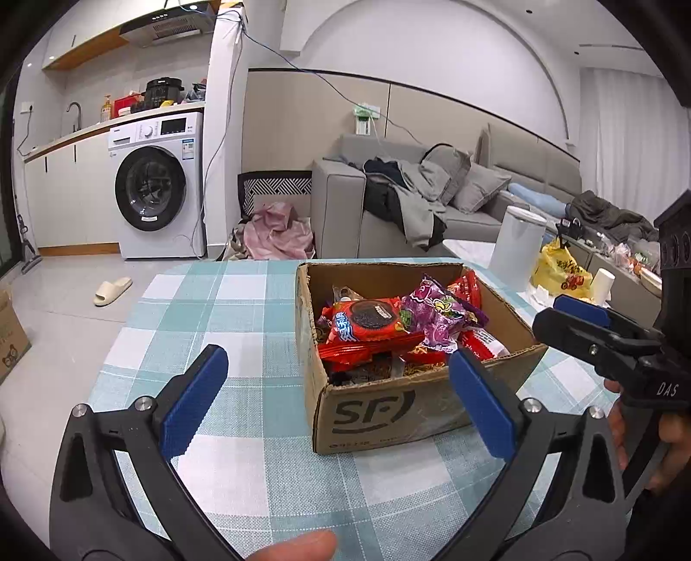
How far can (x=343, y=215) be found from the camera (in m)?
1.470

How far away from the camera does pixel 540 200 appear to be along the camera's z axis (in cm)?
205.4

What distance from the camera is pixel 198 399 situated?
76mm

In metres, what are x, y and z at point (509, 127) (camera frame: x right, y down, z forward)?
(2.037, -1.708, 2.360)

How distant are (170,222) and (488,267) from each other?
69.54 inches

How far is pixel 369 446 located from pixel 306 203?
2330 millimetres

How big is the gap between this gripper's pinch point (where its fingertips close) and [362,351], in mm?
74

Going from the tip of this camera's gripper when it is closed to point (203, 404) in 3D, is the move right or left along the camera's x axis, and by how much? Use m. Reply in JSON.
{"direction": "left", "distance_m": 0.050}

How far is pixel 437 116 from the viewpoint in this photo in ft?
7.512

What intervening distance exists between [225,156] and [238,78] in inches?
28.14

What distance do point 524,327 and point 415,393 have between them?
16.5 cm

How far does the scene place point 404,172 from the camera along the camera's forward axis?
5.992 ft

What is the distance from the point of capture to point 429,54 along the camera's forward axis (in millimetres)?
2010

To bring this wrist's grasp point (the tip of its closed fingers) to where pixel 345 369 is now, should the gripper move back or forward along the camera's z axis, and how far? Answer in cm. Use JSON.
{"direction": "forward", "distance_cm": 7.6}

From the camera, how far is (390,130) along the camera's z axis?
7.681 ft

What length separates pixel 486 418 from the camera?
73mm

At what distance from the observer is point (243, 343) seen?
0.356m

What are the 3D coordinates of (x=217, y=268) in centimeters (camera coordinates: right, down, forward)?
(-26.7, -0.5, 54.2)

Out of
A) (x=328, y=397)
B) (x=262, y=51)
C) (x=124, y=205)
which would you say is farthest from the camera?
(x=262, y=51)

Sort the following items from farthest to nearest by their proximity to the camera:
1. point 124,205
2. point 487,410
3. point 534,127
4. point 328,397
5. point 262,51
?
point 534,127 > point 262,51 > point 124,205 > point 328,397 > point 487,410

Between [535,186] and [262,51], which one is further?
[535,186]

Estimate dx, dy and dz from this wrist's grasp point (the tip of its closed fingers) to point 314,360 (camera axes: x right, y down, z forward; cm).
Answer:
(-1.9, 3.4, 6.5)

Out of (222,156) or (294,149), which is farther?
(294,149)

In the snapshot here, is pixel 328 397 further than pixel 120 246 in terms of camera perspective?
No

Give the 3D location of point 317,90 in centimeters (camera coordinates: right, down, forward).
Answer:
(-20.4, -170.4, 210.1)

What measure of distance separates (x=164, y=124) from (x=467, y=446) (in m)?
1.921

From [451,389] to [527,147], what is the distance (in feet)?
11.429
